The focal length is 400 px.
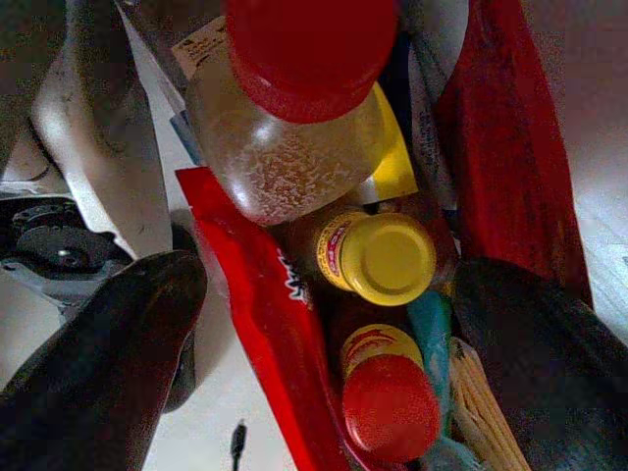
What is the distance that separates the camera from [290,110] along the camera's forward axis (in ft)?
0.233

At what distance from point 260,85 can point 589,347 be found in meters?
0.067

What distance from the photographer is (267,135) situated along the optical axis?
0.102 meters

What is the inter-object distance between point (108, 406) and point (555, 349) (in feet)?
0.235

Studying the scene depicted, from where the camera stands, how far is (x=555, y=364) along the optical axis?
0.065 metres

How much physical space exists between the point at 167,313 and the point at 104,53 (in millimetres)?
101

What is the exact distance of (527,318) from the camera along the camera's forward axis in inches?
2.88

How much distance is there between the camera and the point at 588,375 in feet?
0.197

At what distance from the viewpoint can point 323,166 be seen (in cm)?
11.2

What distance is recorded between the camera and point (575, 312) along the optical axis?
68 mm

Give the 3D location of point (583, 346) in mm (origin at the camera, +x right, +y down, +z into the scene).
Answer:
(43, 18, 63)

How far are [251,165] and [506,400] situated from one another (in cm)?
8.2

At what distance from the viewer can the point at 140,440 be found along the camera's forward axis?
0.070 m

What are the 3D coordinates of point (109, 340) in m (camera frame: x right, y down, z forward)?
(-0.032, 0.018, 0.063)

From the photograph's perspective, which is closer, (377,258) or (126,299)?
(126,299)

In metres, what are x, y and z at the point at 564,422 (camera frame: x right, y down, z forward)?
(0.040, 0.030, 0.063)

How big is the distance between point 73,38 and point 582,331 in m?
0.136

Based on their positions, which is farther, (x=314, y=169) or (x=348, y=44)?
(x=314, y=169)

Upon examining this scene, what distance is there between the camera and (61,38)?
0.099m
